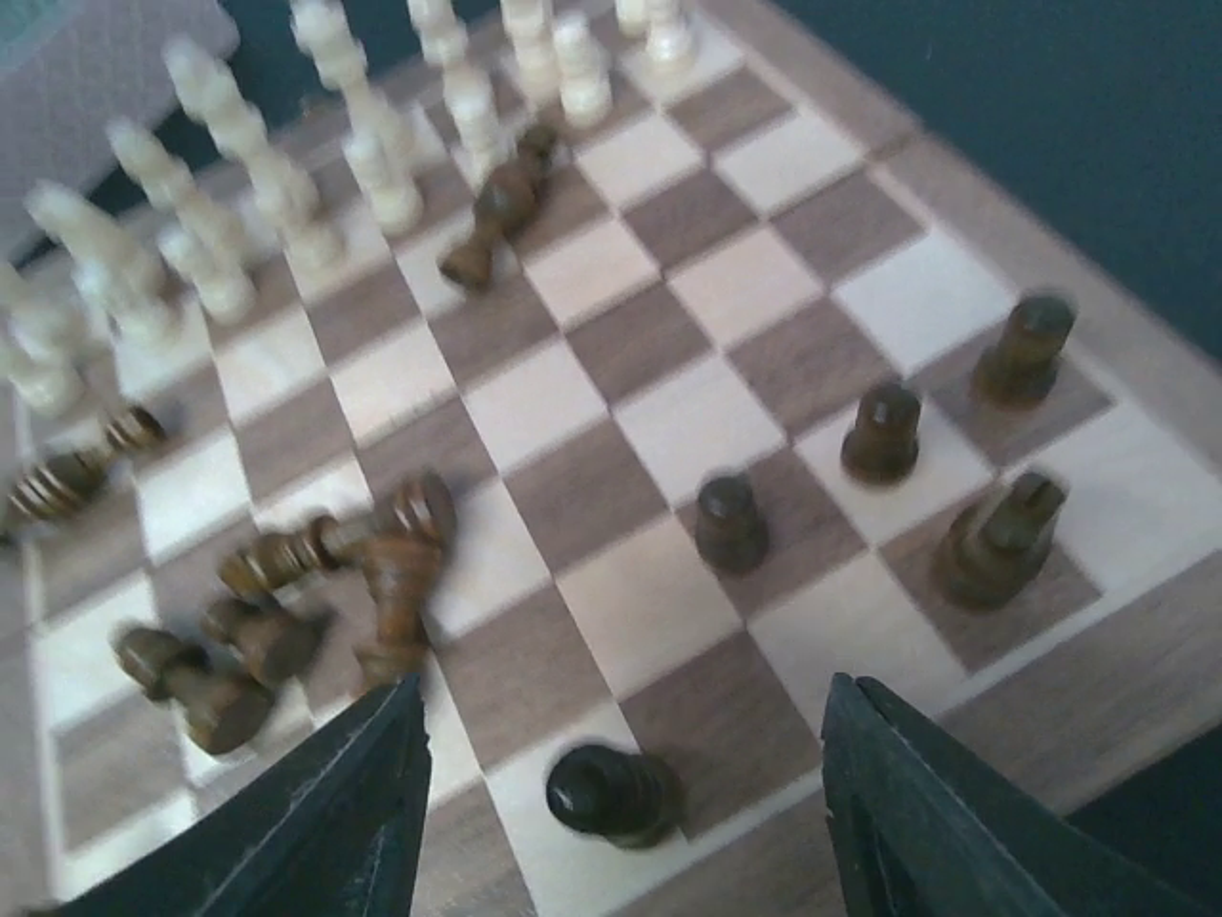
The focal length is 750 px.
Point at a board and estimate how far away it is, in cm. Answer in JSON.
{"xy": [659, 423], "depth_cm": 17.7}
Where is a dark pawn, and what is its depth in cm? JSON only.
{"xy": [608, 791], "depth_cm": 10.3}
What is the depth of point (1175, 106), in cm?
21.6
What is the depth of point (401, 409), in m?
0.196
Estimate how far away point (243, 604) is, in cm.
17.2
